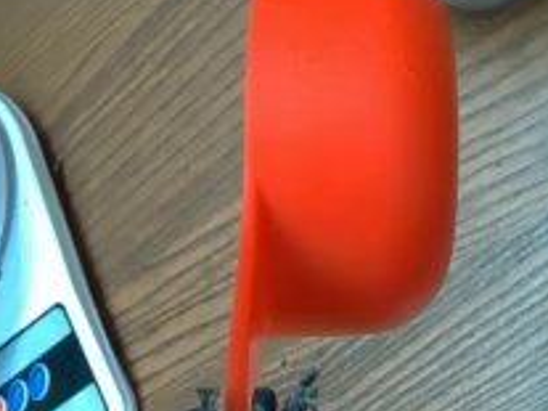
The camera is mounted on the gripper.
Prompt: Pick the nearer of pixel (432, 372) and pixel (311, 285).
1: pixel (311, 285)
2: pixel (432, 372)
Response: 1

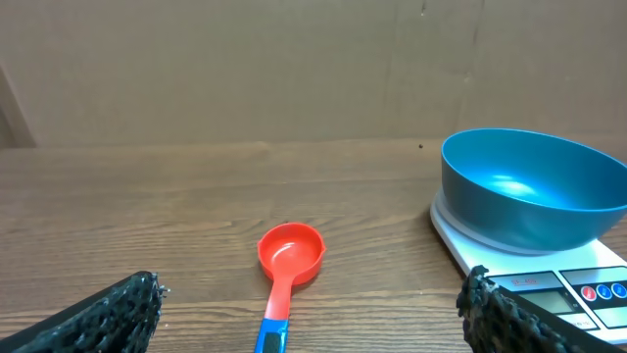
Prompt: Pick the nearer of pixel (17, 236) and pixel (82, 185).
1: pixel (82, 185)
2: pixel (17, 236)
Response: 2

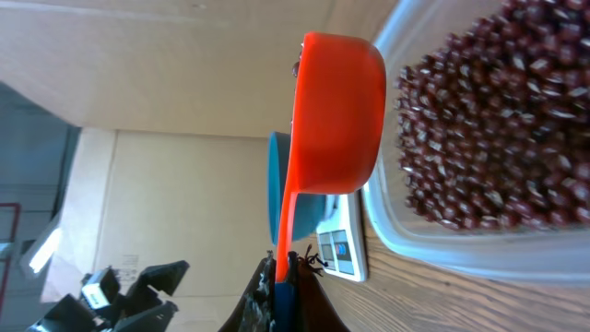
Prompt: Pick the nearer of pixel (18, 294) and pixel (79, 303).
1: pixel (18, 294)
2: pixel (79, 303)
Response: 2

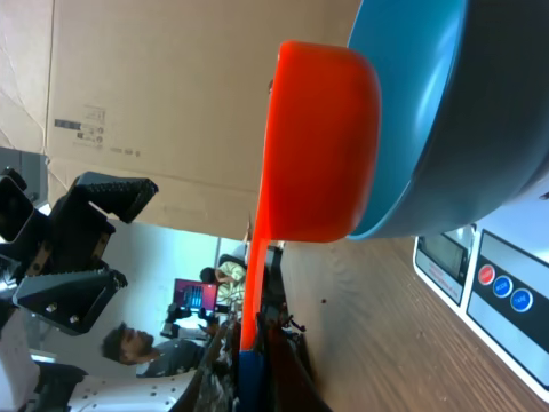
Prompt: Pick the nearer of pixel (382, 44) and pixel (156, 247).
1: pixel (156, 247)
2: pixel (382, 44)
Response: 2

